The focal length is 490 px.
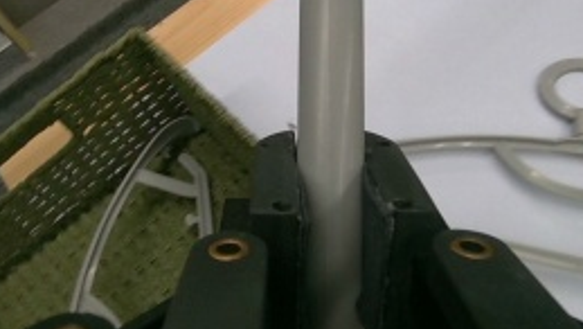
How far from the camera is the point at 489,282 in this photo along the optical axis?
66mm

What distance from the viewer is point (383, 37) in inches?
17.80

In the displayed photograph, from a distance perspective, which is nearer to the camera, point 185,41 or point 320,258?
point 320,258

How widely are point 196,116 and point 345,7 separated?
12.29 inches

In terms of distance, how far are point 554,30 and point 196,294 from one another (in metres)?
0.453

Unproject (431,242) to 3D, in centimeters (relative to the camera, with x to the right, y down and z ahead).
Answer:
(2.1, 1.2, 7.5)

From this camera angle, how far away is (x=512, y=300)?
0.062 m

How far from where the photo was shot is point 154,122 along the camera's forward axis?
411 mm

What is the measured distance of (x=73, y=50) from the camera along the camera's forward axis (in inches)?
56.13

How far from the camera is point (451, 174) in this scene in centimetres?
37.8

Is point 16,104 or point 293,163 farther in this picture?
point 16,104

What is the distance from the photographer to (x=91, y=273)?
0.343 metres

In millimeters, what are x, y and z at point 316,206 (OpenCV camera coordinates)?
(5, 8, 93)

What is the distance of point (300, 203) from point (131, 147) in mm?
356

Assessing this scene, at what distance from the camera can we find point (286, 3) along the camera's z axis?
494 mm

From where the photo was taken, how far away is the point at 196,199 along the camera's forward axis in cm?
37.8

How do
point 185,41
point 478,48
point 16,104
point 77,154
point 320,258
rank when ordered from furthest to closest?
point 16,104
point 185,41
point 478,48
point 77,154
point 320,258

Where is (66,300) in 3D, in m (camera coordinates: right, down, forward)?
(-0.174, 0.105, 0.374)

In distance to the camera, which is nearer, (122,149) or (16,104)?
(122,149)

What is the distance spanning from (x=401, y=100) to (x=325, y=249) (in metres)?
0.343

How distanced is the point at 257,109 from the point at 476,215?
7.90 inches

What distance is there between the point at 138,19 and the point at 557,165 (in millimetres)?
1305

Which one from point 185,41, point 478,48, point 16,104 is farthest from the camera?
point 16,104
